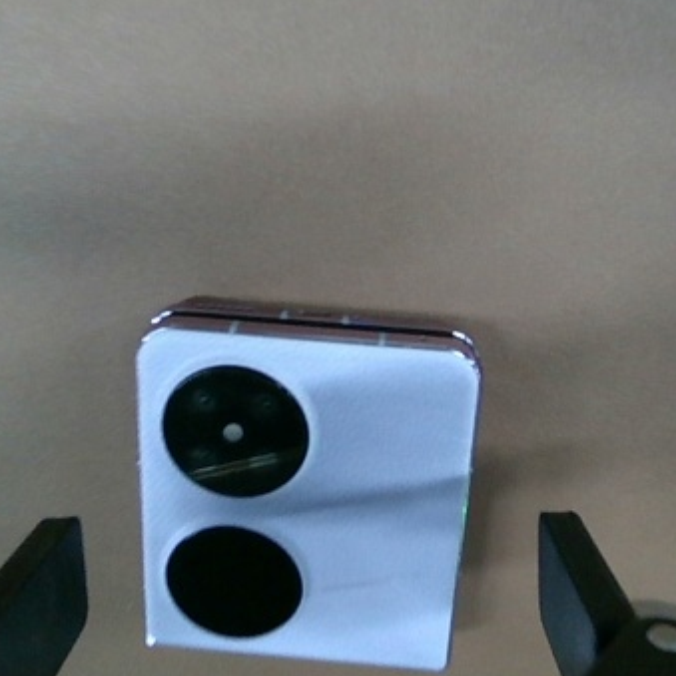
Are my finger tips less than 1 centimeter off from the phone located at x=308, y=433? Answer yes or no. no
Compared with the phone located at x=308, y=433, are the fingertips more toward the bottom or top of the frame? bottom
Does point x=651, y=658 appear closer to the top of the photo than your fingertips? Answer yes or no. no
